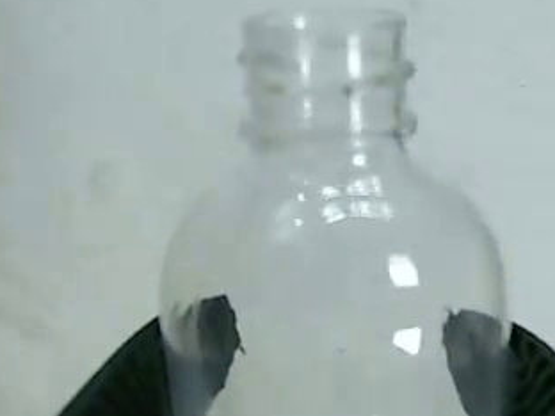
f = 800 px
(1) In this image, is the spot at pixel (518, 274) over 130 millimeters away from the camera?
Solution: yes
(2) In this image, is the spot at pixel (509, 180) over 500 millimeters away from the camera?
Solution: no
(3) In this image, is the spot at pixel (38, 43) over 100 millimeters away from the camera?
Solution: yes
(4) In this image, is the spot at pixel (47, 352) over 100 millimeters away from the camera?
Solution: yes
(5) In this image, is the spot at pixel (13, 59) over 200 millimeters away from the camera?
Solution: yes
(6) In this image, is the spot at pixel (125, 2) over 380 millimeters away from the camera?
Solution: no
